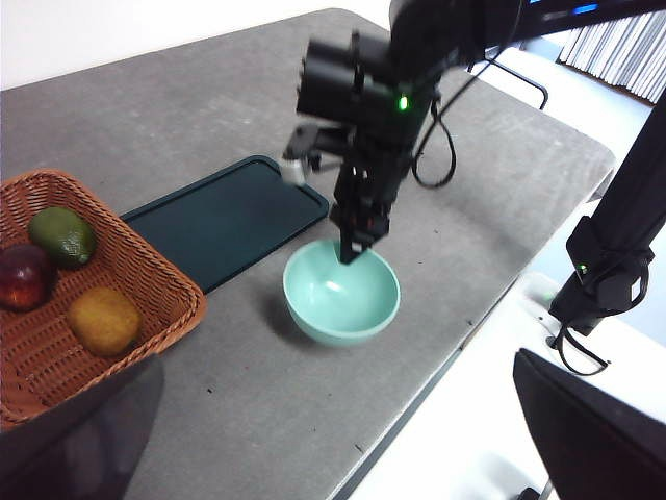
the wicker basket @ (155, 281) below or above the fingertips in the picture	above
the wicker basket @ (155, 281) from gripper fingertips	42.5 centimetres
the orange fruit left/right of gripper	left
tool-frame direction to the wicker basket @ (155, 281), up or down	down
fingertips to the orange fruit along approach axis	29.3 centimetres
